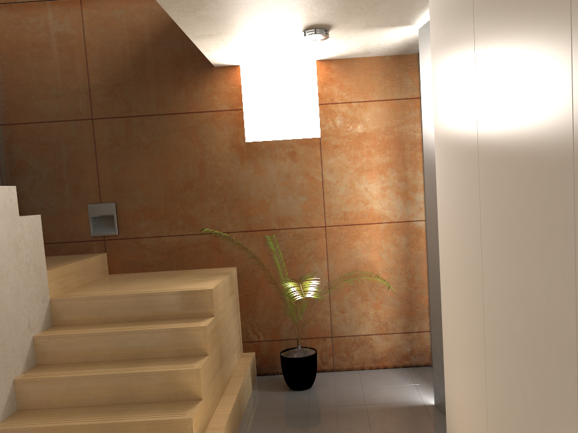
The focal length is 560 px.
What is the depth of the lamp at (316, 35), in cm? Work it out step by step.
Opposite edges: (303, 34), (329, 34)
Real size ~ 16.2 cm
Size in the image = 329 - 303 = 26 px
Depth = focal length * real size / size in the image = 560 * 16.2 / 26 = 348.9 cm
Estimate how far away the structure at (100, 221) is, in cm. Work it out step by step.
Opposite edges: (102, 203), (102, 235)
Real size ~ 26.5 cm
Size in the image = 235 - 203 = 32 px
Depth = focal length * real size / size in the image = 560 * 26.5 / 32 = 463.8 cm
